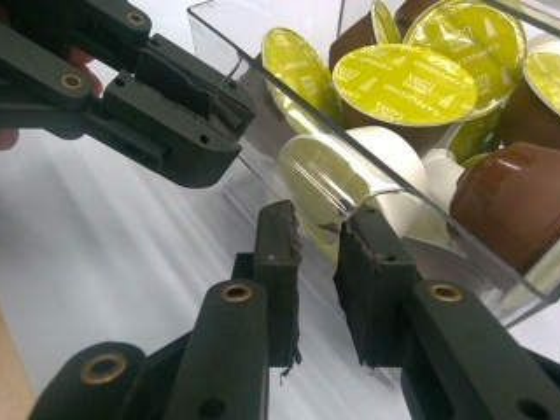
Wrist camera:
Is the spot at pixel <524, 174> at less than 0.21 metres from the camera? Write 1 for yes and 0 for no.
1
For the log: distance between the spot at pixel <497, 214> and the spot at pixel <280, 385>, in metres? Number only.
0.112
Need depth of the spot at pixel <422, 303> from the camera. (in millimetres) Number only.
64
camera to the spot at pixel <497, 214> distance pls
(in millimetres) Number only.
94
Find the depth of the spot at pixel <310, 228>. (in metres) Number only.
0.121
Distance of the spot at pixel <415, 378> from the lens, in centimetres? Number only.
6.8
